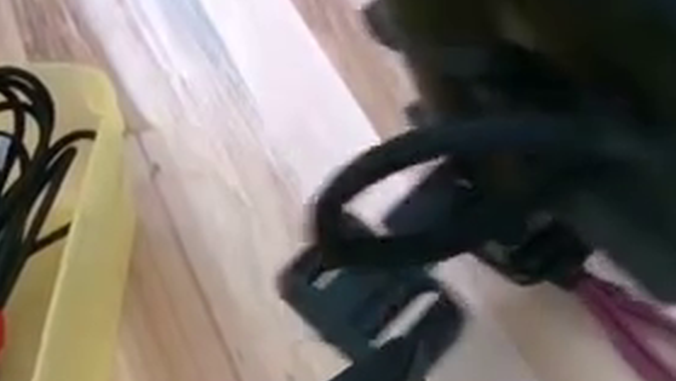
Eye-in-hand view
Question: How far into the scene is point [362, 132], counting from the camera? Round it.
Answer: 38 cm

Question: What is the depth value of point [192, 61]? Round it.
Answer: 42 cm

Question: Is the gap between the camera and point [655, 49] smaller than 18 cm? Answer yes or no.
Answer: yes

